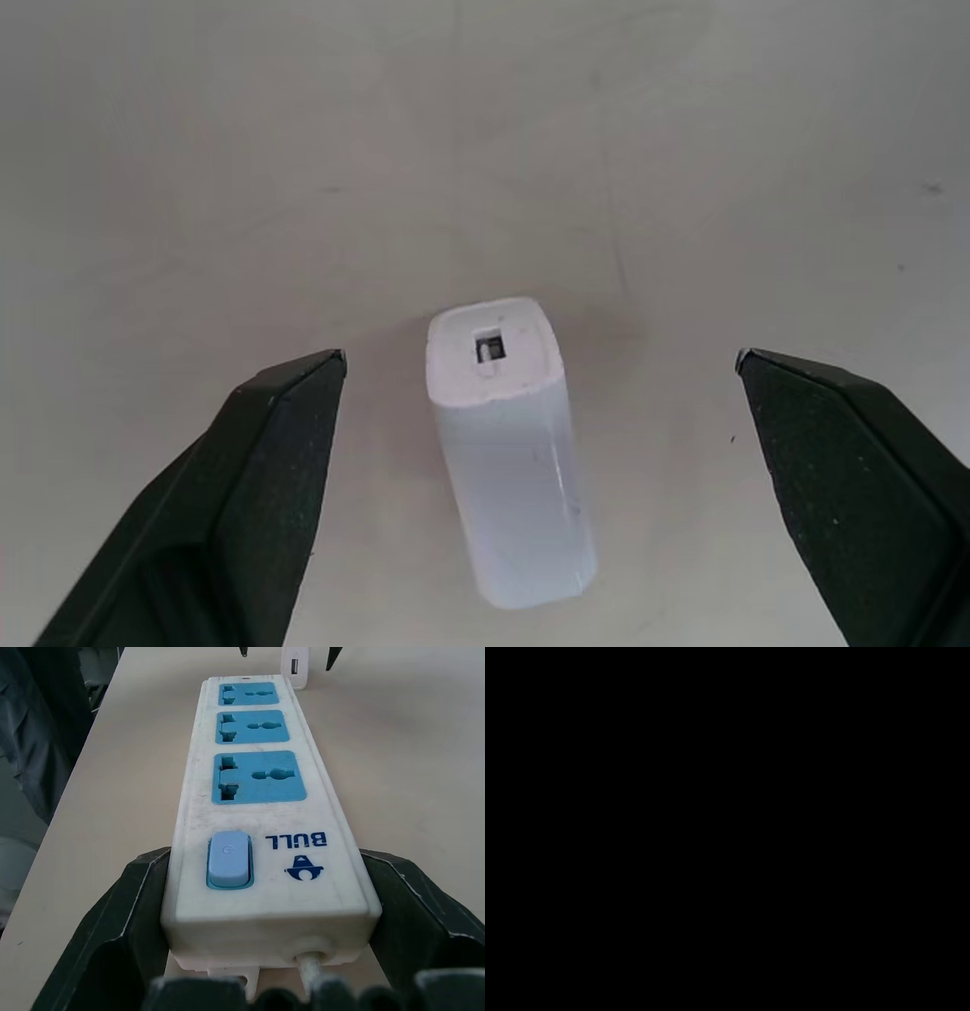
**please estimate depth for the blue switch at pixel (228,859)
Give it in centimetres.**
The blue switch at pixel (228,859) sits about 7.8 cm away.

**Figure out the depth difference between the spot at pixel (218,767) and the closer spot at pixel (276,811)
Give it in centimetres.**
Looks like 2.0 cm.

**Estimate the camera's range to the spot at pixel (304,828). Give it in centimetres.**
8.9 cm from the camera.

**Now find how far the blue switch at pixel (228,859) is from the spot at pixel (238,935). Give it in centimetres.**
Straight line: 1.9 cm.

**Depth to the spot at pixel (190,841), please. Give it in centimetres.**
Roughly 8.8 cm from the viewpoint.

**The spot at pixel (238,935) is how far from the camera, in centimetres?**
That's 7.4 cm.

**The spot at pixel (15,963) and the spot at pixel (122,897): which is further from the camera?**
The spot at pixel (15,963) is further away.

